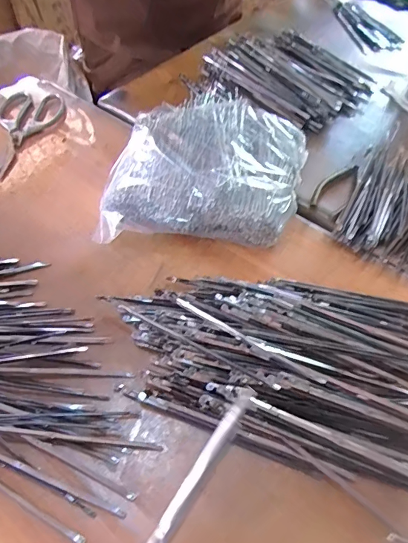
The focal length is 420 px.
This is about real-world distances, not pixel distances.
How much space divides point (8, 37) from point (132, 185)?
701 millimetres

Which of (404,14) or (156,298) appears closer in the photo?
(156,298)

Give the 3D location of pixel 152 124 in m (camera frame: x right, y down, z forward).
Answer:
(-0.069, -0.196, 0.564)

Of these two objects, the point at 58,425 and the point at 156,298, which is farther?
the point at 156,298

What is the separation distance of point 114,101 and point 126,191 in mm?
277

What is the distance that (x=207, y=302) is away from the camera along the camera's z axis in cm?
41.3

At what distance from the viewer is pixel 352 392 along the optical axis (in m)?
0.378

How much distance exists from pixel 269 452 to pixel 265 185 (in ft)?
0.906

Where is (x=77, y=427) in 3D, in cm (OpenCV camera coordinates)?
(-10.9, 13.3, 35.6)

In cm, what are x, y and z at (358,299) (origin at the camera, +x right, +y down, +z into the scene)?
(16.0, 3.0, 44.5)

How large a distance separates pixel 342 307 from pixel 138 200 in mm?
249

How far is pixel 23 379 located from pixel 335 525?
28.6 centimetres

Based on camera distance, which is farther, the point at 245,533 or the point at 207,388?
the point at 207,388

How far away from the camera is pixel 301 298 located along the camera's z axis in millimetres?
431

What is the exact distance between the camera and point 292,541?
321mm

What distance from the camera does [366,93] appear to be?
0.689m

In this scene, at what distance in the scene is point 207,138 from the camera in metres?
0.534

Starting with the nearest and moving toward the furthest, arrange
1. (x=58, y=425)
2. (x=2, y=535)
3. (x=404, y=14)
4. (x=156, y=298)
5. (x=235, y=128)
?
(x=2, y=535)
(x=58, y=425)
(x=156, y=298)
(x=235, y=128)
(x=404, y=14)

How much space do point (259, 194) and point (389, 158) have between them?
0.218 meters

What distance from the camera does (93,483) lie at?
0.334 m

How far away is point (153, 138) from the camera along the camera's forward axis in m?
0.540

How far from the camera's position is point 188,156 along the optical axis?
0.516m

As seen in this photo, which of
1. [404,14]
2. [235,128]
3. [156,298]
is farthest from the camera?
[404,14]
